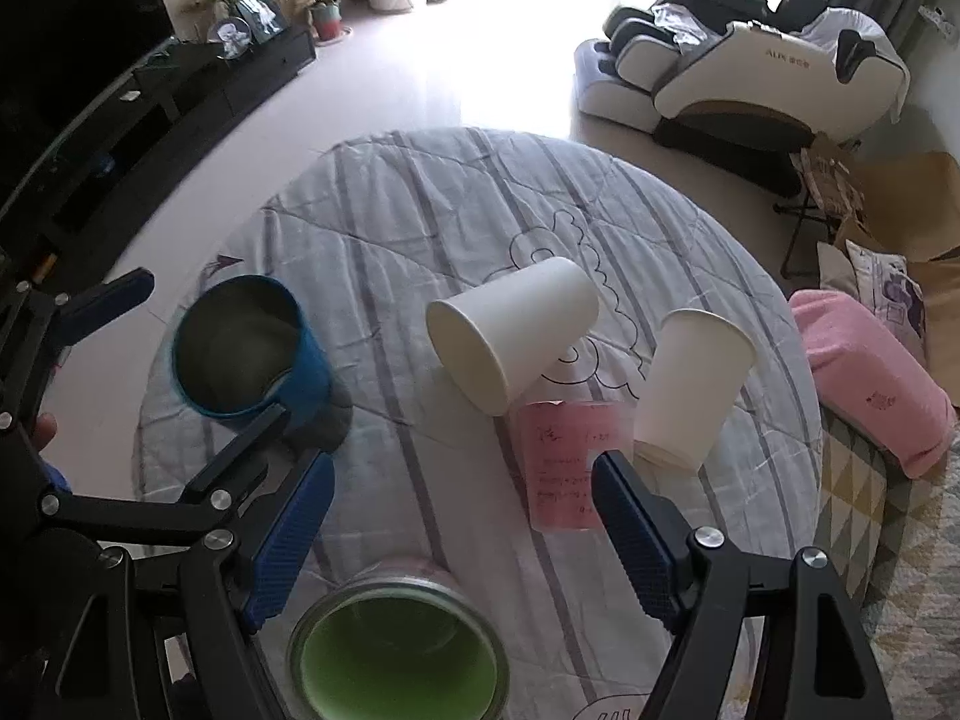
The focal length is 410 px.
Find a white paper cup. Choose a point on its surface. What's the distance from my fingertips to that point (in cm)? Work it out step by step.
Where the fingertips would meet: at (463, 464), depth ≈ 12.9 cm
White paper cup: at (512, 330), depth ≈ 20.4 cm
Forward = object depth - fingertip depth = 20.4 - 12.9 = 7.5 cm
Right of the fingertips ≈ 2.5 cm
Down from the fingertips ≈ -4.6 cm
Total distance = √(forward² + right² + down²) = √(7.5² + 2.5² + (-4.6)²) = 9.1 cm
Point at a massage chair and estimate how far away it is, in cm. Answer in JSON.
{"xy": [736, 73], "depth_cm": 91.8}
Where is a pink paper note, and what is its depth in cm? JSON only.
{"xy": [566, 461], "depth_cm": 19.3}
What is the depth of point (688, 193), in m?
1.320
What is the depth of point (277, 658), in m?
0.182
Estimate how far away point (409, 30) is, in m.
1.658
